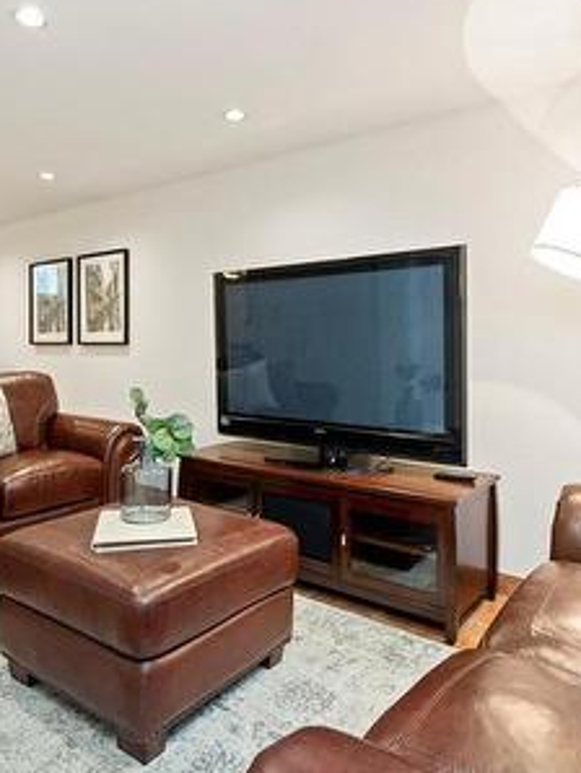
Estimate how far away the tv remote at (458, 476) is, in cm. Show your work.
Edge pixels: (433, 474), (477, 478)
Physical span ≈ 18.3 cm
Span in pixels = √((477 − 433)² + (478 − 474)²) = 44 px
Focal length ≈ 570 px
Distance from the camera = focal length × physical span ÷ span in pixels = 570 × 18.3 ÷ 44 = 237.1 cm
